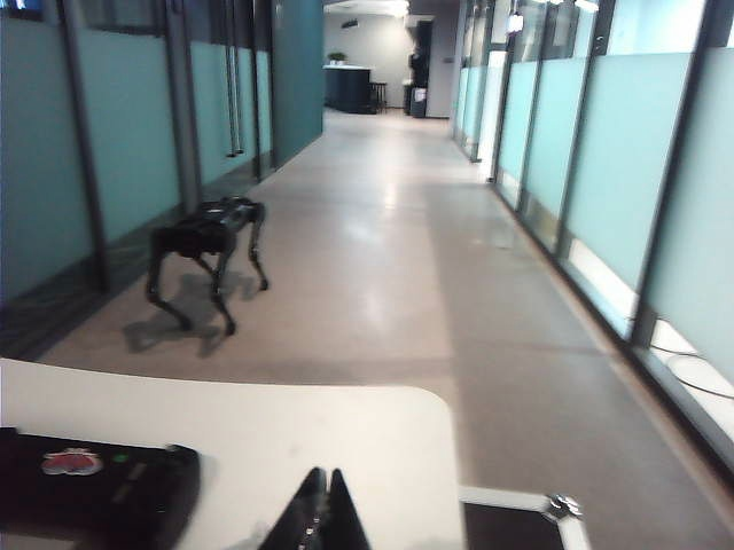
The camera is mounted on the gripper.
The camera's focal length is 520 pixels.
the point at (x=602, y=304) → the remote control seen at (x=92, y=486) length (m) = 2.5
the point at (x=544, y=267) → the point at (x=145, y=131) length (m) = 2.4
the point at (x=243, y=191) → the point at (x=438, y=511) length (m) = 4.2
the point at (x=492, y=18) → the point at (x=158, y=510) length (m) = 5.9
the point at (x=243, y=191) camera range (m) = 4.4
